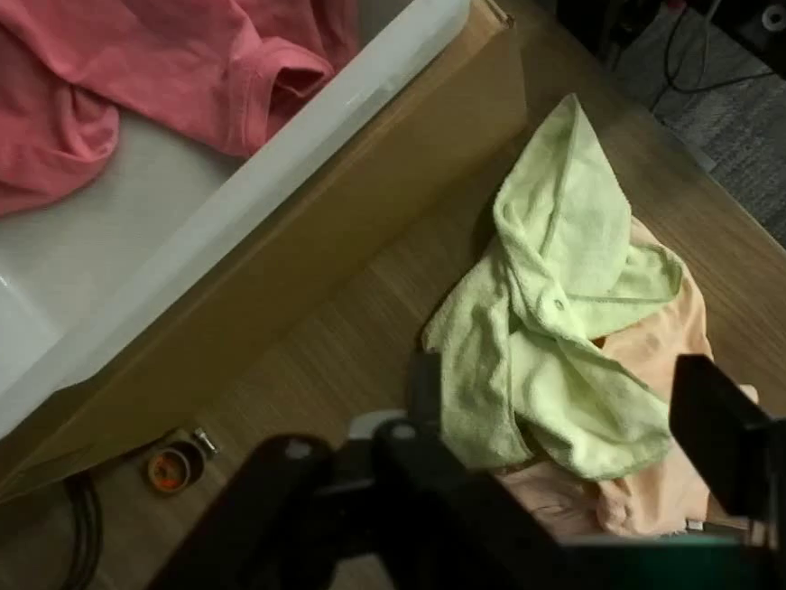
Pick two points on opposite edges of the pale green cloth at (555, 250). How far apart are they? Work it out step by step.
Real size ≈ 31.2 cm
Opposite edges: (542, 446), (567, 96)
Size in pixels = √((567 − 542)² + (446 − 96)²) = 351 px
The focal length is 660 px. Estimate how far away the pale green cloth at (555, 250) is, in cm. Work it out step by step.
Depth = focal length × real size / size in pixels = 660 × 31.2 / 351 = 58.7 cm
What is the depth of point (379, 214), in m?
0.51
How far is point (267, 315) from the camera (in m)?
0.53
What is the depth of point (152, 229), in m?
0.40
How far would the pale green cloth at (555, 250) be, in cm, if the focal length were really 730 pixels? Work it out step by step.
Depth = focal length × real size / size in pixels = 730 × 31.2 / 351 = 64.9 cm
